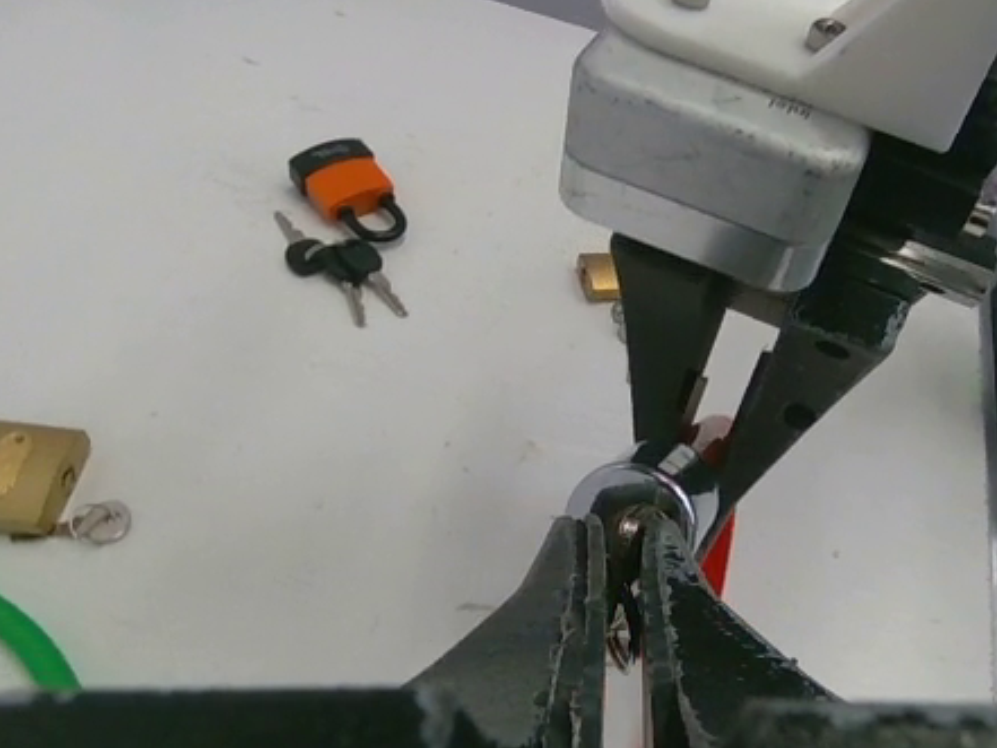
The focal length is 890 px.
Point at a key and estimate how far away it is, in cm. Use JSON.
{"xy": [358, 258], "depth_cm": 46.9}
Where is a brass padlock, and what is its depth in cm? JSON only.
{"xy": [10, 480], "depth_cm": 35.2}
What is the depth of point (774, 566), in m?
0.42
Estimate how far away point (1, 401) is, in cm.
39.0
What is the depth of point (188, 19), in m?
0.59
